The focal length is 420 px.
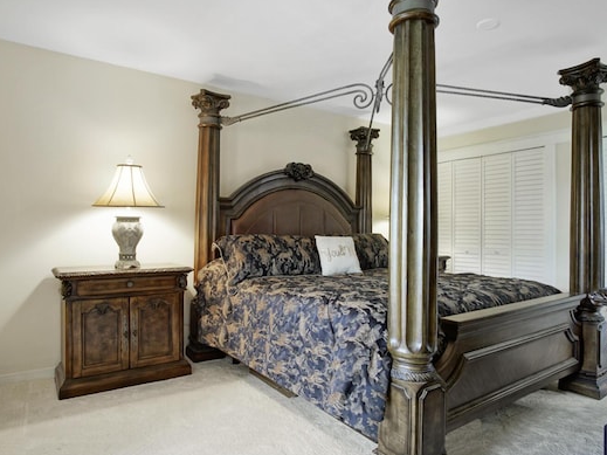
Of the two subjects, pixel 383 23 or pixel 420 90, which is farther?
pixel 383 23

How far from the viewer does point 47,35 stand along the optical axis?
9.94 feet

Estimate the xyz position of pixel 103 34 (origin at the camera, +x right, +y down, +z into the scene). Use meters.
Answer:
(-1.41, -1.36, 3.00)

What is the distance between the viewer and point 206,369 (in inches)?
134

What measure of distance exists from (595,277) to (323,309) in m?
2.04

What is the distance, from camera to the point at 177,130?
12.5ft

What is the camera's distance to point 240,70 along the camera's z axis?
3612 millimetres

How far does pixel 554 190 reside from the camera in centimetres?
440

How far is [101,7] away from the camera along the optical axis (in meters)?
2.65

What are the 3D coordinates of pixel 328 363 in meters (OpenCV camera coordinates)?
(0.13, 0.69, 2.15)

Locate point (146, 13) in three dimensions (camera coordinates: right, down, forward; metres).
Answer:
(-0.99, -1.36, 2.70)

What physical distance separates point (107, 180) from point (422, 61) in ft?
8.94

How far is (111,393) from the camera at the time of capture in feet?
9.49

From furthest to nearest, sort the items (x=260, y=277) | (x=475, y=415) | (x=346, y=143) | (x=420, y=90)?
1. (x=346, y=143)
2. (x=260, y=277)
3. (x=475, y=415)
4. (x=420, y=90)

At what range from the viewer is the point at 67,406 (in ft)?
8.82

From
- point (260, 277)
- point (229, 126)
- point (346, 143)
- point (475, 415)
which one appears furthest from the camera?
point (346, 143)

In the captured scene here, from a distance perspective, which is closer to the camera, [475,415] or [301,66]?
[475,415]

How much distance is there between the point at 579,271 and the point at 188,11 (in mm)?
3167

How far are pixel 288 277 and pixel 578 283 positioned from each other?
6.83ft

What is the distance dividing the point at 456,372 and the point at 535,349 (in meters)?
0.80

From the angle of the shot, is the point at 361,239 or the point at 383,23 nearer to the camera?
the point at 383,23

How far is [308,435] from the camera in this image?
231 cm

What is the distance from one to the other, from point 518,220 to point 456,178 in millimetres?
1003
